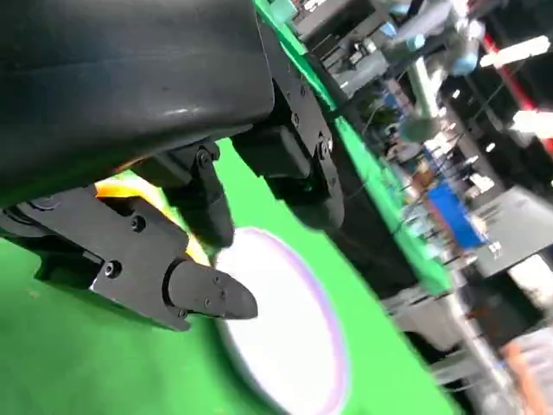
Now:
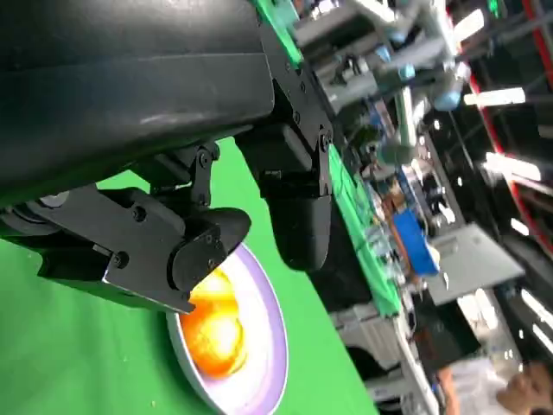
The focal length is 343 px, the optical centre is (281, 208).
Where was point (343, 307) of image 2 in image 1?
[390, 293]
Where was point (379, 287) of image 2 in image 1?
[424, 267]
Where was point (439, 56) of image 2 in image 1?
[447, 20]
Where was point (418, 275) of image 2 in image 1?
[464, 249]
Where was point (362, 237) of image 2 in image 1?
[397, 218]
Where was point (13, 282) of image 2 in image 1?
[62, 306]
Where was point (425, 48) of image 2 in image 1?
[431, 16]
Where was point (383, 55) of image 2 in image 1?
[389, 31]
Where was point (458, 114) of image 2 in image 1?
[476, 78]
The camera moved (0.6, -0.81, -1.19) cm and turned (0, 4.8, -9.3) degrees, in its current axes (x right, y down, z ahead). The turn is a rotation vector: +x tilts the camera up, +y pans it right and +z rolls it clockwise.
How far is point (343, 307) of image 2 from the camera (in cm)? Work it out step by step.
In image 1: (390, 293)
Lens distortion: small
Corrected for the turn = (390, 293) rotated by (0, -4.8, 9.3) degrees = (345, 305)
Parallax in x = 345 - 343 = 2 px, too small to triangulate
Depth ~ 121.6 cm
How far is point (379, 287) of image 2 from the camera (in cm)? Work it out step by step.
In image 1: (424, 267)
Lens distortion: small
Corrected for the turn = (424, 267) rotated by (0, -4.8, 9.3) degrees = (381, 285)
Parallax in x = 381 - 379 = 2 px, too small to triangulate
Depth ~ 114.5 cm
